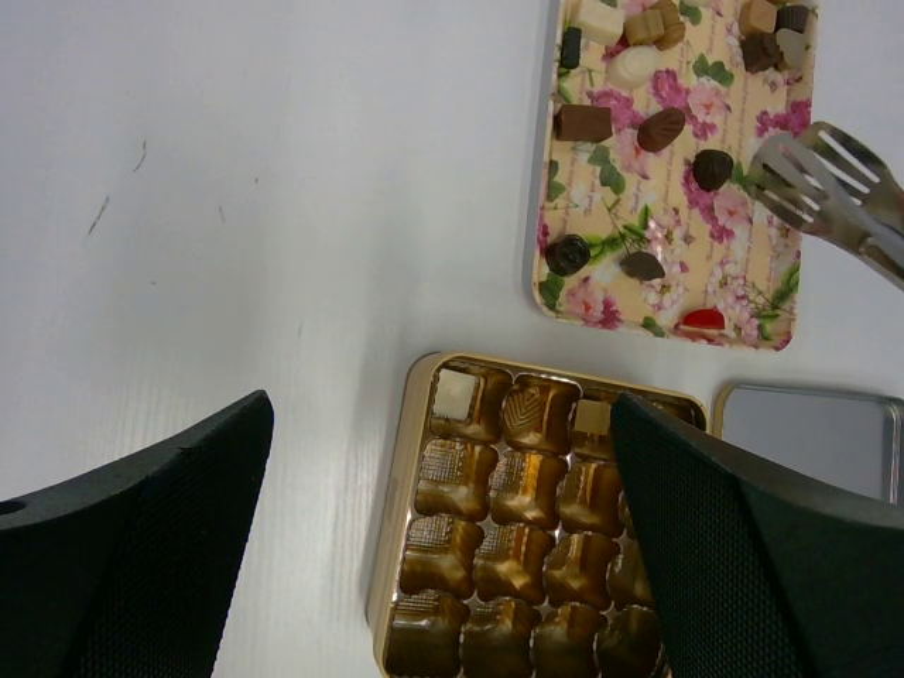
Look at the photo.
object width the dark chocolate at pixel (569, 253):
29 millimetres
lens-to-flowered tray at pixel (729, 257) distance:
408 millimetres
